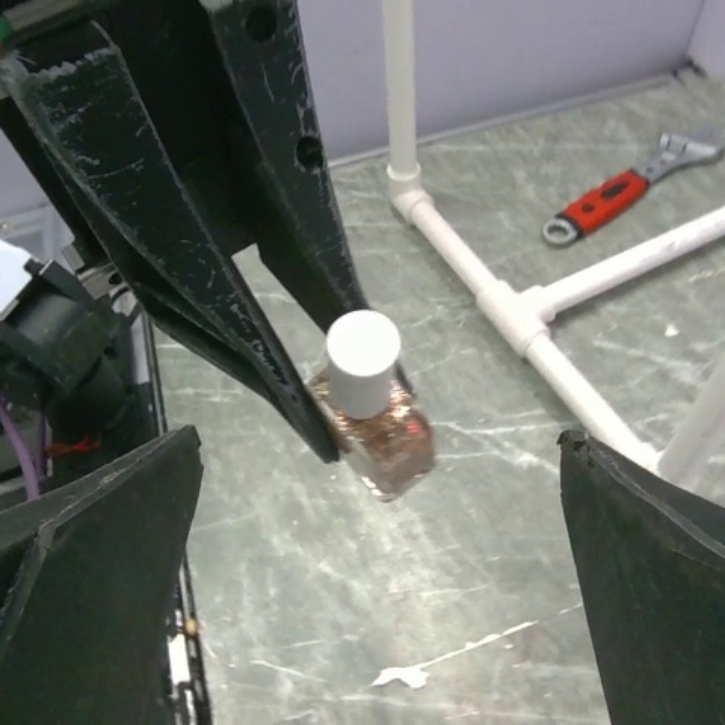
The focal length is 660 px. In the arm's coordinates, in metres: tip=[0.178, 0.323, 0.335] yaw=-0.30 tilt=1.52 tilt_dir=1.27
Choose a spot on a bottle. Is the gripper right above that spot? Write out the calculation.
Bottle: at (376, 419)
Going straight down, the gripper lands at: (424, 702)
Gap right in the picture ≈ -0.003 m
Gap up in the picture ≈ 0.022 m
Picture right, in the arm's axes = (cos(yaw), sin(yaw)) = (cos(-0.30), sin(-0.30)) = (0.955, -0.296)
Picture up, in the arm's axes = (-sin(yaw), cos(yaw)) = (0.296, 0.955)
Move = gap right × picture right + gap up × picture up = -0.003 × (0.955, -0.296) + 0.022 × (0.296, 0.955) = (0.004, 0.022) m
New position = tip + move = (0.178, 0.323) + (0.004, 0.022) = (0.182, 0.345) m
Length of the move = √(0.004² + 0.022²) = 0.022 m
Lined up (within 0.02 m)? 0.022 ≥ 0.02, so no
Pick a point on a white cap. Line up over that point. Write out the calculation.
White cap: at (363, 339)
Going straight down, the gripper lands at: (424, 702)
Gap right in the picture ≈ -0.004 m
Gap up in the picture ≈ 0.029 m
Picture right, in the arm's axes = (cos(yaw), sin(yaw)) = (cos(-0.30), sin(-0.30)) = (0.955, -0.296)
Picture up, in the arm's axes = (-sin(yaw), cos(yaw)) = (0.296, 0.955)
Move = gap right × picture right + gap up × picture up = -0.004 × (0.955, -0.296) + 0.029 × (0.296, 0.955) = (0.005, 0.029) m
New position = tip + move = (0.178, 0.323) + (0.005, 0.029) = (0.183, 0.352) m
Length of the move = √(0.005² + 0.029²) = 0.029 m
Already lined up (within 0.02 m)? 0.029 ≥ 0.02, so no
